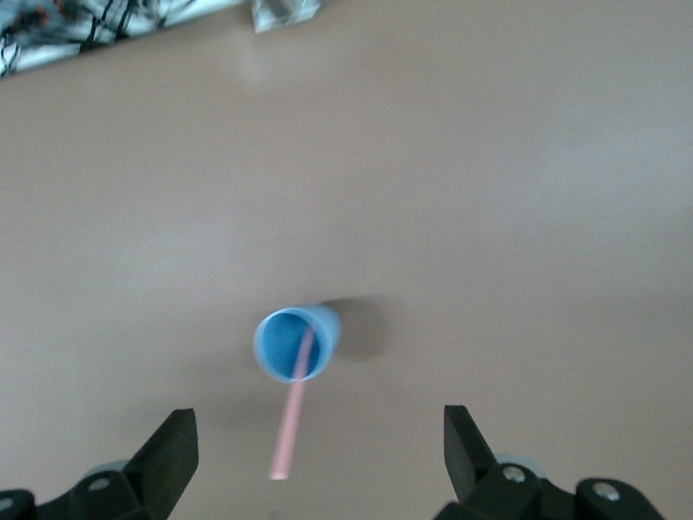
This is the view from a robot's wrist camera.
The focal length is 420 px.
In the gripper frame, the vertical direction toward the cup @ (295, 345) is down.
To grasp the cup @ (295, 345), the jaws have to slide left.
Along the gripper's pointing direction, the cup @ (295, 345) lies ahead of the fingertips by 36 centimeters.
